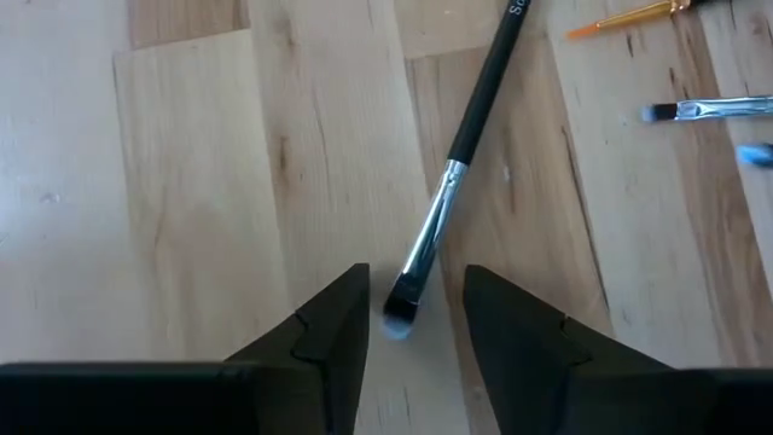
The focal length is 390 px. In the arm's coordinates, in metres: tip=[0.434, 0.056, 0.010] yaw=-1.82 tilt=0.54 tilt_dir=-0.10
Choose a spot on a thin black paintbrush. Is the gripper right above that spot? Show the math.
Thin black paintbrush: pixel (401, 306)
Where the gripper would land: (425, 288)
Offset right in the picture ≈ -0.006 m
Offset up in the picture ≈ -0.005 m
Picture right, in the arm's axes = (cos(yaw), sin(yaw)) = (cos(-1.82), sin(-1.82)) = (-0.247, -0.969)
Picture up, in the arm's axes = (-sin(yaw), cos(yaw)) = (0.969, -0.247)
Move = offset right × picture right + offset up × picture up = -0.006 × (-0.247, -0.969) + (-0.005) × (0.969, -0.247) = (-0.003, 0.007) m
Target = tip + move = (0.434, 0.056) + (-0.003, 0.007) = (0.431, 0.063) m
Length of the move = √((-0.003)² + 0.007²) = 0.008 m
Lined up (within 0.02 m)? 0.008 < 0.02, so yes
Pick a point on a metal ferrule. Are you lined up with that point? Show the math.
Metal ferrule: pixel (419, 260)
Where the gripper would land: (425, 288)
Offset right in the picture ≈ -0.002 m
Offset up in the picture ≈ 0.008 m
Picture right, in the arm's axes = (cos(yaw), sin(yaw)) = (cos(-1.82), sin(-1.82)) = (-0.247, -0.969)
Picture up, in the arm's axes = (-sin(yaw), cos(yaw)) = (0.969, -0.247)
Move = offset right × picture right + offset up × picture up = -0.002 × (-0.247, -0.969) + 0.008 × (0.969, -0.247) = (0.008, 0.000) m
Target = tip + move = (0.434, 0.056) + (0.008, 0.000) = (0.442, 0.056) m
Length of the move = √(0.008² + 0.000²) = 0.008 m
Lined up (within 0.02 m)? 0.008 < 0.02, so yes
